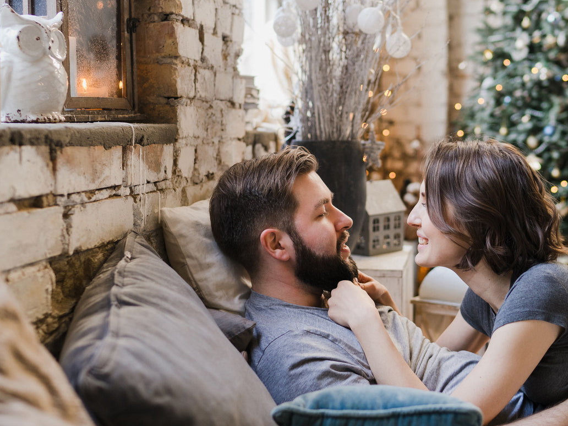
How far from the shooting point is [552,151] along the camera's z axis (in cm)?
427

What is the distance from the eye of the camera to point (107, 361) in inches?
30.2

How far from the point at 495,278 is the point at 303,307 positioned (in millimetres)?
497

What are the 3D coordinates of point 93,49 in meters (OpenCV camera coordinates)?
(-0.53, -0.45, 1.60)

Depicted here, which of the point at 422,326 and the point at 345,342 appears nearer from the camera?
the point at 345,342

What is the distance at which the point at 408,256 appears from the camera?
9.18 ft

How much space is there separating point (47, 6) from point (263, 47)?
222 cm

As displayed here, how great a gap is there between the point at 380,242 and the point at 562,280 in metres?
1.43

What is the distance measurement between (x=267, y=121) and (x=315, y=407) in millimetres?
2418

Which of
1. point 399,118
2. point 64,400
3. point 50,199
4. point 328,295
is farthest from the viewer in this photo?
point 399,118

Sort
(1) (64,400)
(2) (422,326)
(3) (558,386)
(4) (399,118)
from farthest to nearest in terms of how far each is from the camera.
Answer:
(4) (399,118) > (2) (422,326) > (3) (558,386) > (1) (64,400)

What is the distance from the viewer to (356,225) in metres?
2.39

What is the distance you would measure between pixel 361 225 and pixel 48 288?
1562 millimetres

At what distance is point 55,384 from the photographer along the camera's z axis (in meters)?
0.67

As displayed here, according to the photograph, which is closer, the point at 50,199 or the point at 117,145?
the point at 50,199

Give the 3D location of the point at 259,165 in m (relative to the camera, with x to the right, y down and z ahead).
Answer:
(-0.07, -0.13, 1.62)

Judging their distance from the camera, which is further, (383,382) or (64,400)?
(383,382)

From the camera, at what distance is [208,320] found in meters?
1.13

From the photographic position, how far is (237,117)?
2285mm

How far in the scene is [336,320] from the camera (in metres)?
1.50

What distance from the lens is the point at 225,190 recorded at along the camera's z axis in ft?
5.37

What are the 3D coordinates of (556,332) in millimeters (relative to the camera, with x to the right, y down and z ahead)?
(605, 264, 1306)

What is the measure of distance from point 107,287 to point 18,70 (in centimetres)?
53
